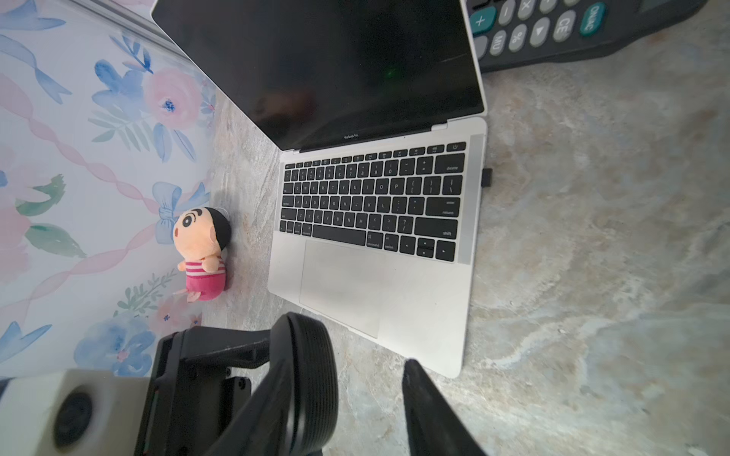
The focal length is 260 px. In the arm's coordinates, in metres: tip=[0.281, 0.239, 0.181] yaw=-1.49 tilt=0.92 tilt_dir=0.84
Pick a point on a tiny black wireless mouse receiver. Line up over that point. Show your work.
Tiny black wireless mouse receiver: pixel (487, 178)
Where the gripper would land: (350, 373)
Gap right in the image ≈ 0.013 m
Gap up in the image ≈ 0.110 m
Image right, in the arm's axes = (cos(yaw), sin(yaw)) = (cos(-1.49), sin(-1.49)) = (0.081, -0.997)
Image up, in the arm's axes = (-sin(yaw), cos(yaw)) = (0.997, 0.081)
Move = gap right * image right + gap up * image up = 0.013 * (0.081, -0.997) + 0.110 * (0.997, 0.081) = (0.111, -0.004) m
Goal = tip + move = (0.281, 0.239) + (0.111, -0.004) = (0.392, 0.235) m
Distance to move = sqrt(0.111^2 + (-0.004)^2) = 0.111 m
Lined up before moving (within 0.02 m)? 0.111 >= 0.02, so no
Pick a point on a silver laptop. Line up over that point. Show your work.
Silver laptop: pixel (395, 300)
Where the gripper would land: (350, 373)
Gap right in the image ≈ -0.084 m (measured parallel to the ground, though from here the point appears right of the landing spot)
Gap up in the image ≈ 0.006 m
Image right, in the arm's axes = (cos(yaw), sin(yaw)) = (cos(-1.49), sin(-1.49)) = (0.081, -0.997)
Image up, in the arm's axes = (-sin(yaw), cos(yaw)) = (0.997, 0.081)
Move = gap right * image right + gap up * image up = -0.084 * (0.081, -0.997) + 0.006 * (0.997, 0.081) = (-0.001, 0.084) m
Goal = tip + move = (0.281, 0.239) + (-0.001, 0.084) = (0.280, 0.323) m
Distance to move = sqrt((-0.001)^2 + 0.084^2) = 0.084 m
Lined up before moving (within 0.02 m)? 0.084 >= 0.02, so no
